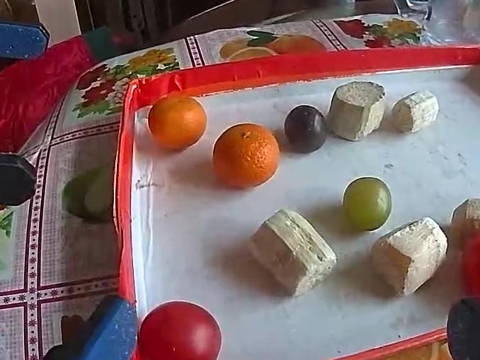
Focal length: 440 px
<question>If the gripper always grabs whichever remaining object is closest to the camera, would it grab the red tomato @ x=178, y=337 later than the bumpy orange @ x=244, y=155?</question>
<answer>no</answer>
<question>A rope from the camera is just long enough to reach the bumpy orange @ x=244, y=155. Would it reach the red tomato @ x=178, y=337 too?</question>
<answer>yes</answer>
